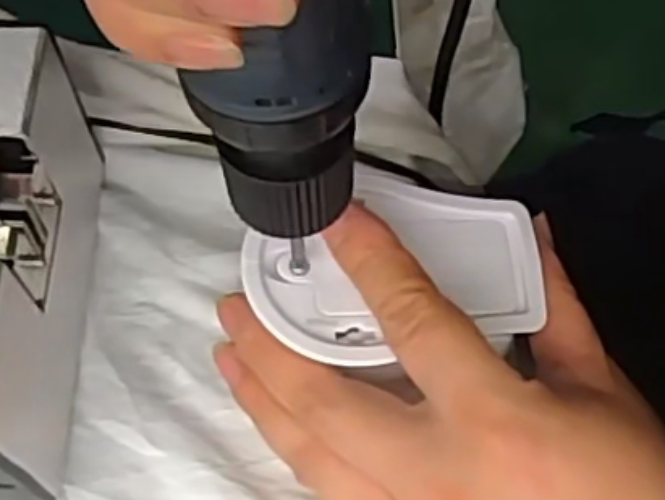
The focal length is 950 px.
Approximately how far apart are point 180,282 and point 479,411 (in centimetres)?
12.9

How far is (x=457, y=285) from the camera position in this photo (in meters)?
0.284

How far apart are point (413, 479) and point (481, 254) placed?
0.245ft

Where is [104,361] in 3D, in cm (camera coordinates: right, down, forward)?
(-7.5, 3.7, 31.9)

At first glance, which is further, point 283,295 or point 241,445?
point 241,445

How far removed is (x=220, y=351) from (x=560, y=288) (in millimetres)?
108

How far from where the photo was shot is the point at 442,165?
361 millimetres

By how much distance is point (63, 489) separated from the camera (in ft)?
0.988

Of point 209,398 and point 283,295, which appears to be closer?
point 283,295

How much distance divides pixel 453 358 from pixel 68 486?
13.5 cm

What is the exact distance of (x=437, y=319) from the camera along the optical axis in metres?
0.255

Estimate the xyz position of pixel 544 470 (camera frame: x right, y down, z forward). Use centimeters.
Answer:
(5.4, 5.7, 23.9)

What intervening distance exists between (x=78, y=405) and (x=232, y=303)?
6.7 cm

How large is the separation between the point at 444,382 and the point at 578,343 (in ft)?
0.180

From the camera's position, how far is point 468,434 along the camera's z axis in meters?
0.242

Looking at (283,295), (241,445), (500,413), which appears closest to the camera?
(500,413)

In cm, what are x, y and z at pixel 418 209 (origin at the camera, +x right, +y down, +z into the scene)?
(2.7, -1.2, 29.3)

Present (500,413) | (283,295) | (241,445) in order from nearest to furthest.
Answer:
1. (500,413)
2. (283,295)
3. (241,445)

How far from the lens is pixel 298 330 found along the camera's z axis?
0.270 m

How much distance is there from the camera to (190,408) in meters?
0.314

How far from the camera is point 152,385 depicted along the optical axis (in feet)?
1.042

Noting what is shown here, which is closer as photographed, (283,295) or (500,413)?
(500,413)

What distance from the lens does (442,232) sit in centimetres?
29.1
